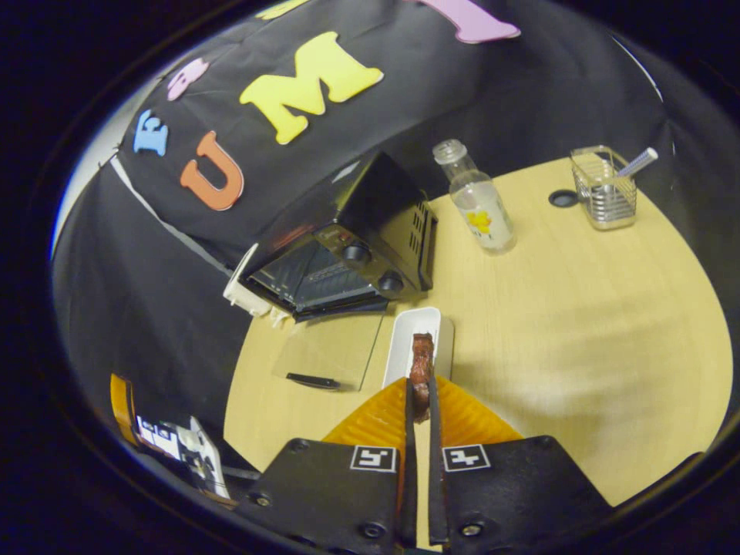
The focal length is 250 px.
Prompt: Locate an oven and estimate the distance from the camera (mm).
Response: (x=353, y=238), 297 mm

Prompt: Estimate the true distance between point (x=605, y=311) and point (x=286, y=251). In mm, please. A rough figure will do.
Response: Roughly 435 mm.

